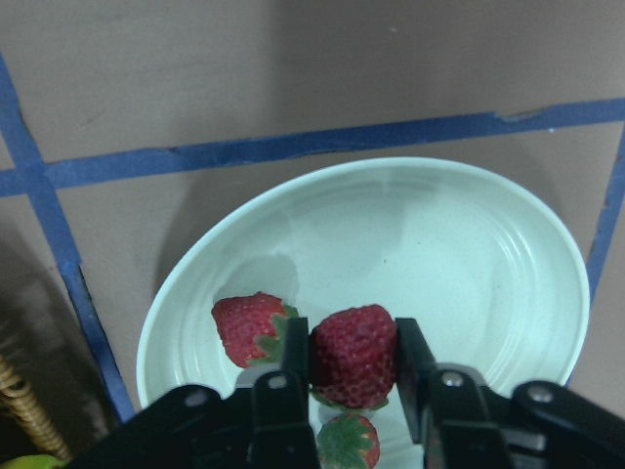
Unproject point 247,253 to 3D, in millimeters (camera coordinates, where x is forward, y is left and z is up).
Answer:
(173, 28, -8)

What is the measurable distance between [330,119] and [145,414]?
11.5 cm

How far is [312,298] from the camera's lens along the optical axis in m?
0.197

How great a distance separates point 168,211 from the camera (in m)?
0.177

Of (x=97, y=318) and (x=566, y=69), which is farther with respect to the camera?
(x=97, y=318)

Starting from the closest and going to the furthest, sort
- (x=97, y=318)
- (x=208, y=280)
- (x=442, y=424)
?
(x=442, y=424)
(x=208, y=280)
(x=97, y=318)

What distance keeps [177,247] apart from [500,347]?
0.160m

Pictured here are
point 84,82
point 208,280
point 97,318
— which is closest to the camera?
point 84,82

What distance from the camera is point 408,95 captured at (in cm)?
16.9

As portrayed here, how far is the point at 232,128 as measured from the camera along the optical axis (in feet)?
0.544

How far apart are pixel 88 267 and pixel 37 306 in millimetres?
29

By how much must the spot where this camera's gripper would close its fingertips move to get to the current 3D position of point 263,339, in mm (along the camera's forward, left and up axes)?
(12, 33, -1)

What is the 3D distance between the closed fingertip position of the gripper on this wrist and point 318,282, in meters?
0.040

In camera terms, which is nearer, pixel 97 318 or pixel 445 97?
pixel 445 97

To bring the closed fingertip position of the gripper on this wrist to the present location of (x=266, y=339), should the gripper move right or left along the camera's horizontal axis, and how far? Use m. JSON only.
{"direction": "left", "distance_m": 0.032}

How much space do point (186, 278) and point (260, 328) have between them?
0.109 ft

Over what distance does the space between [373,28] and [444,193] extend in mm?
65

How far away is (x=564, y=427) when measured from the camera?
0.093 metres

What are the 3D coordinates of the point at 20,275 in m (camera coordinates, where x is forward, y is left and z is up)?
(0.181, 0.119, -0.017)

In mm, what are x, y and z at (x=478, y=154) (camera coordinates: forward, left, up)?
(185, -64, 32)

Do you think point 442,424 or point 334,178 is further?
point 334,178

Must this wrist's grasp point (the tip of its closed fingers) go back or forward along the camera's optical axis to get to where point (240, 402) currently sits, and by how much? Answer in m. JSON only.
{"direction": "back", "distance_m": 0.050}

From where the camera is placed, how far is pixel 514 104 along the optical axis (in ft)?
0.582

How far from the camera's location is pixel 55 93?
0.153 meters

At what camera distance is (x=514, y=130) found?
18.2cm

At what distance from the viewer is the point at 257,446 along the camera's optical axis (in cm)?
8.1

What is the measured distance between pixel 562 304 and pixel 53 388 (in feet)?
0.769
